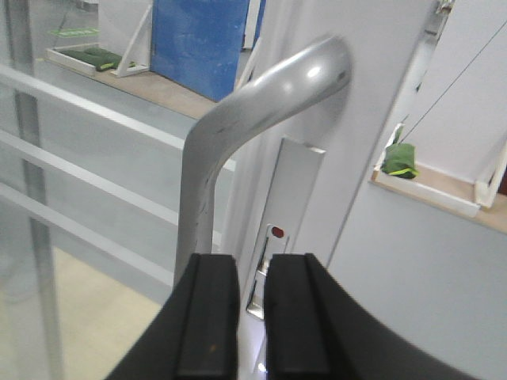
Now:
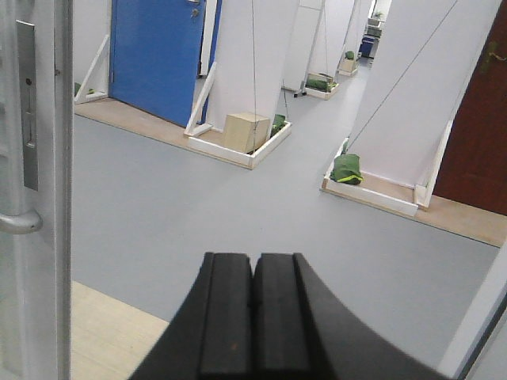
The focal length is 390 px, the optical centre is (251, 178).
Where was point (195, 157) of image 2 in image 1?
hidden
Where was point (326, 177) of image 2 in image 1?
[377, 169]
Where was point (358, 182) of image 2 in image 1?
[412, 176]
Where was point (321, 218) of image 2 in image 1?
[368, 214]
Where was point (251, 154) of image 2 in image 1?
hidden
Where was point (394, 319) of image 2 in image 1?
[451, 341]
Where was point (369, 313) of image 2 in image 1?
[422, 332]
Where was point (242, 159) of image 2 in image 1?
hidden
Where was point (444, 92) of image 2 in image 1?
out of view
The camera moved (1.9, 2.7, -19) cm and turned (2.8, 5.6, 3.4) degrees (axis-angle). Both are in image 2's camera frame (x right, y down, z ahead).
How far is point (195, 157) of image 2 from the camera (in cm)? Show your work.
Same point in image 1: hidden, so can't triangulate
Depth by eye ~ 268.0 cm
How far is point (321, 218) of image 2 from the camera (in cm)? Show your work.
Same point in image 1: (368, 214)
Lens distortion: small
With the camera's turn undone = (368, 214) rotated by (-2.8, -5.6, -3.4) degrees = (330, 226)
Parallax in x = 330 - 321 = 9 px, too small to triangulate
Depth by eye ~ 224.8 cm
